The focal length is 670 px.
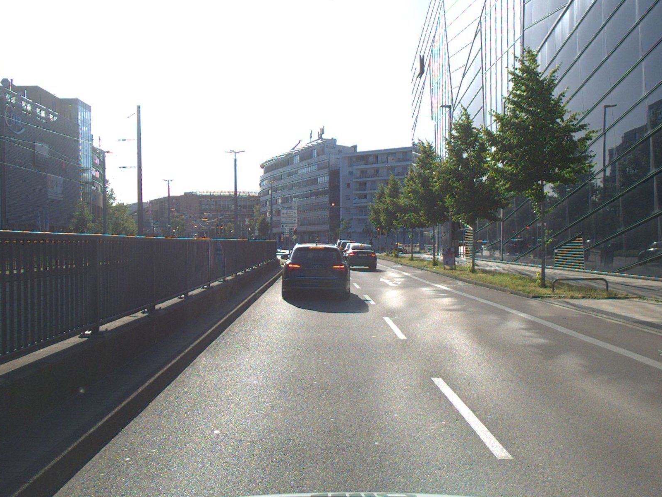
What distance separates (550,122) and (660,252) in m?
6.20

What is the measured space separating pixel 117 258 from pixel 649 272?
21117mm

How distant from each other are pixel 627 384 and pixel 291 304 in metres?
8.46

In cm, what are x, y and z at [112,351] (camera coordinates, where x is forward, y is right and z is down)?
(689, -225, 101)

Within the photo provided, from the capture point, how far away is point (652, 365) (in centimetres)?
820

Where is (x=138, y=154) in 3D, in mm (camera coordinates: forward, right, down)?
(40311, -11623, -5425)

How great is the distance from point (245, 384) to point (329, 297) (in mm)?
10040

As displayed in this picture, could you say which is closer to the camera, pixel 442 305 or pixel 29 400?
pixel 29 400

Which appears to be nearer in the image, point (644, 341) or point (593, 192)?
point (644, 341)

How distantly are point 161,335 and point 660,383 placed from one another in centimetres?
609

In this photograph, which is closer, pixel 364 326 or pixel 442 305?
pixel 364 326

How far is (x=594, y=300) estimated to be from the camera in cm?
1635

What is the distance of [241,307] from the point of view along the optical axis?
45.1 ft

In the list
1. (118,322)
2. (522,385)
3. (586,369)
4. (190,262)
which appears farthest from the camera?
(190,262)

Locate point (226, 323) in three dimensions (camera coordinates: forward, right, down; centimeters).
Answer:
(1124, -176, 120)

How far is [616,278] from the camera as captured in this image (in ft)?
72.9

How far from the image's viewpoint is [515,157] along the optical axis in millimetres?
21788

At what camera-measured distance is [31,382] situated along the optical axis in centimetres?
491

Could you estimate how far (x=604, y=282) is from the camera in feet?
67.0

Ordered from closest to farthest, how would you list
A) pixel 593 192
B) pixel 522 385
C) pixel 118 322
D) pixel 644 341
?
1. pixel 522 385
2. pixel 118 322
3. pixel 644 341
4. pixel 593 192

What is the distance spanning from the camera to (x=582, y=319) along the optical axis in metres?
12.7

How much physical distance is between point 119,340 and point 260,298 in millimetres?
8928

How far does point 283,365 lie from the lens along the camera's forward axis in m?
7.79
